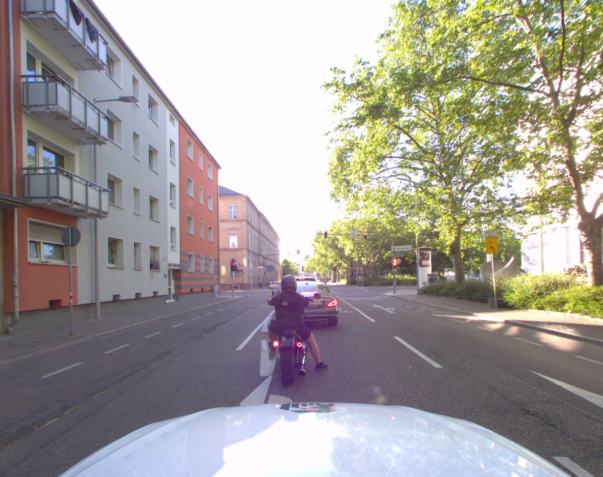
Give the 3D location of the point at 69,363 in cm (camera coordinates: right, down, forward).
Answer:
(-467, 248, 646)

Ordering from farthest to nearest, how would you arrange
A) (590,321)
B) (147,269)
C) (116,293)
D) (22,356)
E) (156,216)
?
(156,216), (147,269), (116,293), (590,321), (22,356)

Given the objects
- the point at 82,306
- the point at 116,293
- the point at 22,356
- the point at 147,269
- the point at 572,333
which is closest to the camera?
the point at 22,356

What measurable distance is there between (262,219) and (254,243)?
1073 centimetres

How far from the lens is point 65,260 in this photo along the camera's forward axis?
1224 cm

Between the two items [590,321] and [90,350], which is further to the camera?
[590,321]

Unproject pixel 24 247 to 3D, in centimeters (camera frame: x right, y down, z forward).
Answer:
(-836, 31, 1008)

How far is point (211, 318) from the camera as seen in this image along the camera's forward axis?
527 inches

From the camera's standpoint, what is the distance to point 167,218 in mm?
20507

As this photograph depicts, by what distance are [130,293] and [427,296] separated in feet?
61.7

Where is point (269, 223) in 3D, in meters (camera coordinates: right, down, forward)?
(-6.95, -3.04, 72.30)

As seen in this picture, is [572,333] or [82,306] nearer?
[572,333]

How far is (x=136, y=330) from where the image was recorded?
35.6 ft

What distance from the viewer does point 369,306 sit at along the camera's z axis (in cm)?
1696

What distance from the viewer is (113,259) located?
15.4 meters

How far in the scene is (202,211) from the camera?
27338mm

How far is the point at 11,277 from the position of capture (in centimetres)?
954

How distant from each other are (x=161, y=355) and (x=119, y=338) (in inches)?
124

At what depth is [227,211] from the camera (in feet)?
163

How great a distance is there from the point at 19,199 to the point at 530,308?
18.1 m

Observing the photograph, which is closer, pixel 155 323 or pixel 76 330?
pixel 76 330

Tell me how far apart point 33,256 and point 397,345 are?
455 inches

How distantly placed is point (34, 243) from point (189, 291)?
1300 cm
